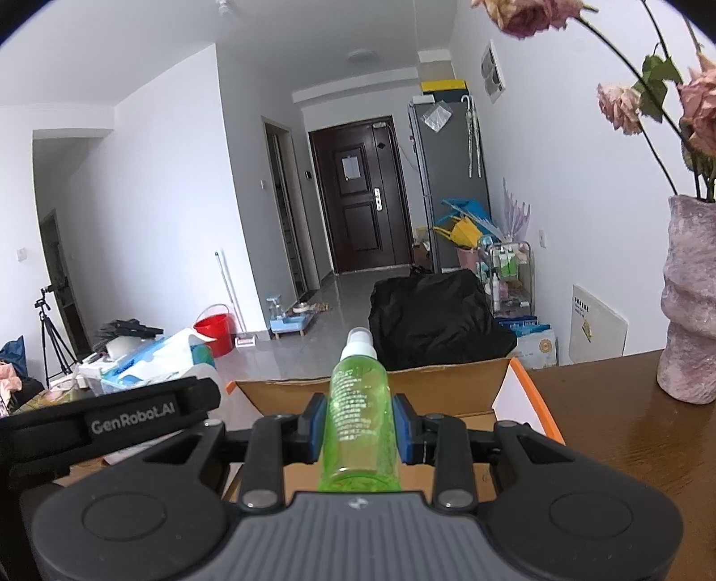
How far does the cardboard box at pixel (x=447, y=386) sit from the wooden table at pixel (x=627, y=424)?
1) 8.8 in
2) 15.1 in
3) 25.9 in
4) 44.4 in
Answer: 1
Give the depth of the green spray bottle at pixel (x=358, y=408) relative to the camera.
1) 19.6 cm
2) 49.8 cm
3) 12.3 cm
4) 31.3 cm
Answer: 3
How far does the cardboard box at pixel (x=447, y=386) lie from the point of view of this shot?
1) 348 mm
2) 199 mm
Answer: 1
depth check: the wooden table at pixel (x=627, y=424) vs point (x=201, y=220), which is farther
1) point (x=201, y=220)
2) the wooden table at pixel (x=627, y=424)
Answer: 1
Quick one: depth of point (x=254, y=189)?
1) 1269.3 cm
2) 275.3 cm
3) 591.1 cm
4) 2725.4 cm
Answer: 2
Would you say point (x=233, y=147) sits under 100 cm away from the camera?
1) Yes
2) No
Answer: 2
